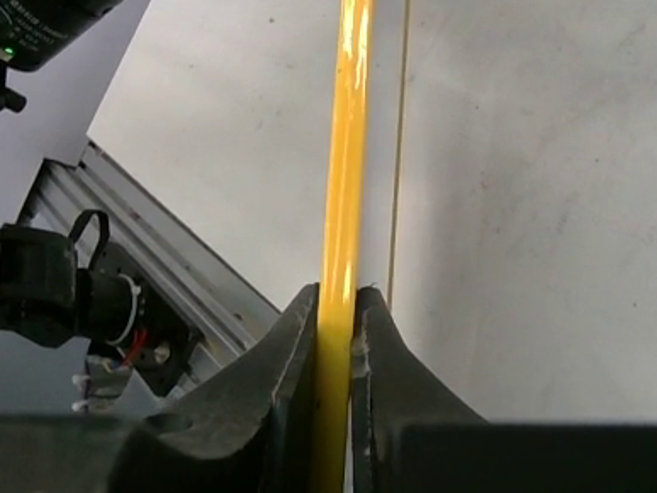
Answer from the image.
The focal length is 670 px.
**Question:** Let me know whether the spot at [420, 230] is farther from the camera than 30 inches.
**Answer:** no

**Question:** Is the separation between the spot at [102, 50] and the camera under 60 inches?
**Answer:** yes

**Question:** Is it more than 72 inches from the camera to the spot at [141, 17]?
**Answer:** no

